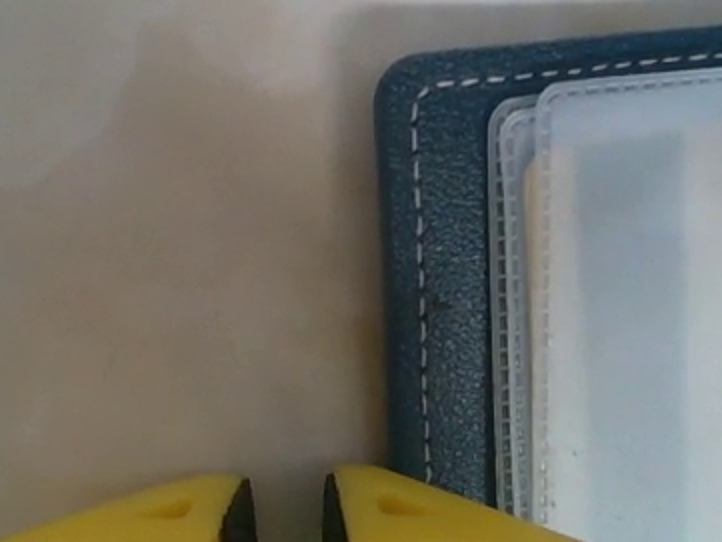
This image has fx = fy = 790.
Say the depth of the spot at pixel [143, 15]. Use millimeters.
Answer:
74mm
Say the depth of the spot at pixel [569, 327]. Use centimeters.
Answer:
9.4cm
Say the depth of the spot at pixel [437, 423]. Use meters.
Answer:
0.091m
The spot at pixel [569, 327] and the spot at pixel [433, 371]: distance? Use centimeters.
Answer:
1.7cm
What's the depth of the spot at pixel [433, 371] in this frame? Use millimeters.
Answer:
90mm
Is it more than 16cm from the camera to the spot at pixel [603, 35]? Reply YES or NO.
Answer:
NO
